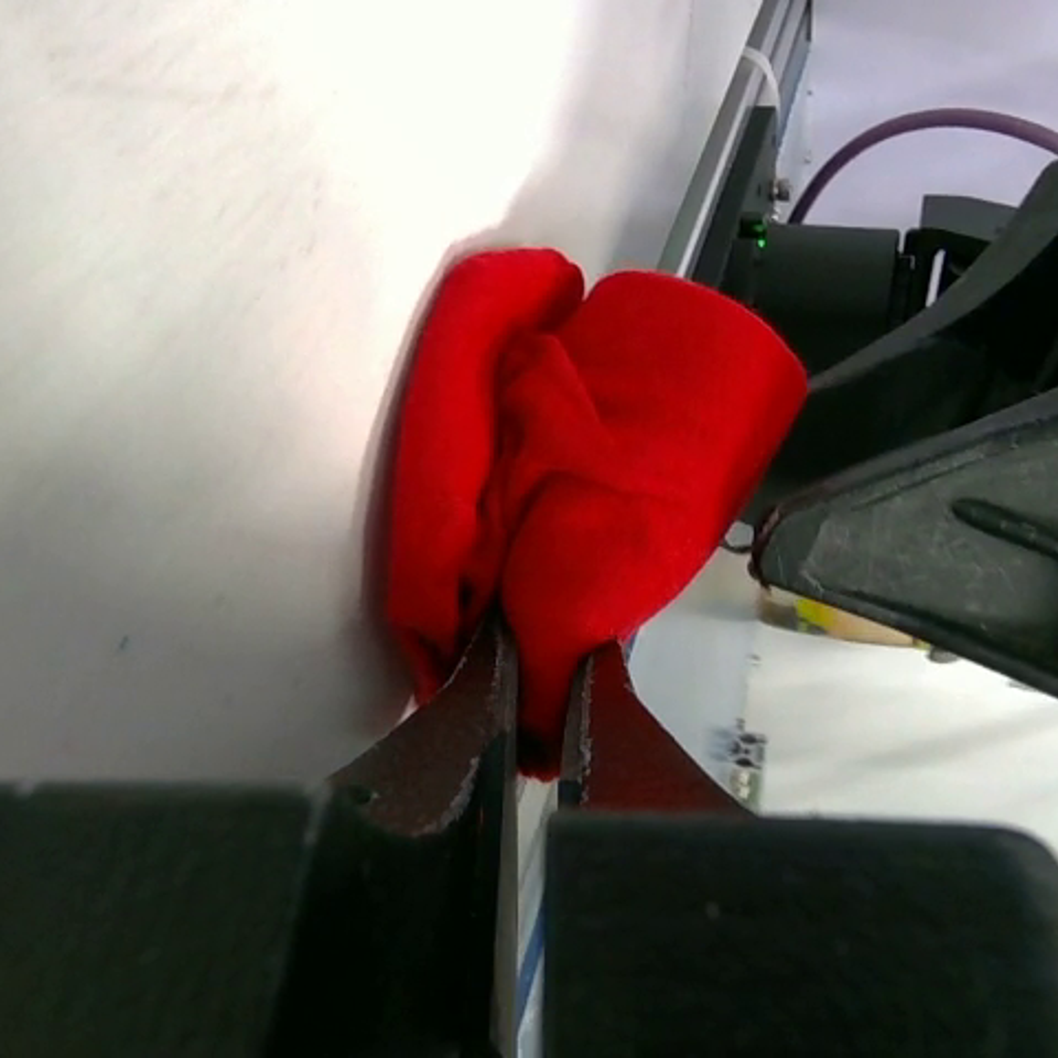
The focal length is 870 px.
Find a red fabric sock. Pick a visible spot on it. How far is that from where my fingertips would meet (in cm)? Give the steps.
Where the fingertips would meet: pixel (557, 637), depth ~ 14.9 cm
Red fabric sock: pixel (587, 439), depth ~ 13.2 cm
Forward = object depth - fingertip depth = 13.2 - 14.9 = -1.7 cm
Right of the fingertips ~ 0.5 cm
Down from the fingertips ~ -3.2 cm
Distance = sqrt(forward**2 + right**2 + down**2) = sqrt((-1.7)**2 + 0.5**2 + (-3.2)**2) = 3.7 cm
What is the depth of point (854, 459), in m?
0.189
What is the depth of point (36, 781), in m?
0.077
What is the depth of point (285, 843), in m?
0.033
